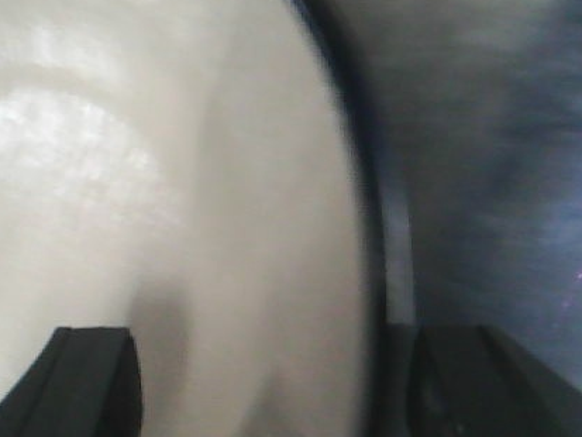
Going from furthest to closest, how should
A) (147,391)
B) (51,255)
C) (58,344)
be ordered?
(51,255) > (147,391) > (58,344)

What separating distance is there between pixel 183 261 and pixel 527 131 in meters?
0.086

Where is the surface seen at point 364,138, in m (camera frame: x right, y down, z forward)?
(0.014, -0.015, 0.128)

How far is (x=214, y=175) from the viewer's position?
0.148m

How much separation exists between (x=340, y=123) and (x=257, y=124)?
0.064 feet

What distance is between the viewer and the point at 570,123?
165 millimetres

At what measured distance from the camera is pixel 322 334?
0.126m

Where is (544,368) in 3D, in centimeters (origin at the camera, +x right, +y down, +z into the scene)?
(3.3, 1.9, 9.3)

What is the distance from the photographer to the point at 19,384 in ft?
0.301

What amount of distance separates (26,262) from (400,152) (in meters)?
0.099

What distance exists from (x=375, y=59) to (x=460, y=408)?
0.114 meters

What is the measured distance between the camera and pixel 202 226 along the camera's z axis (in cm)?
15.0

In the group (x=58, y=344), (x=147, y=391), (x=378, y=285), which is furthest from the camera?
(x=147, y=391)

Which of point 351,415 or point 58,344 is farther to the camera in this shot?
point 351,415

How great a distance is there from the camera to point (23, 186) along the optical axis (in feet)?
0.582

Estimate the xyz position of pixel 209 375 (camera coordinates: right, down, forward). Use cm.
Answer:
(-1.7, 3.2, 14.3)

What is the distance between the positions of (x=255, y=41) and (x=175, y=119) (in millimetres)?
28

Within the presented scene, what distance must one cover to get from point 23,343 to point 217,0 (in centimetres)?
9.9

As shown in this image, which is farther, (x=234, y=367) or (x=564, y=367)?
(x=564, y=367)

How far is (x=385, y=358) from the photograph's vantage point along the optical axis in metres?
0.118

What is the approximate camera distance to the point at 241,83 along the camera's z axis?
0.460 feet

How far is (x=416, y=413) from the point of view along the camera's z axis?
0.103 m

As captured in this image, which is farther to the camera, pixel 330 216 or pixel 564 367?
pixel 564 367
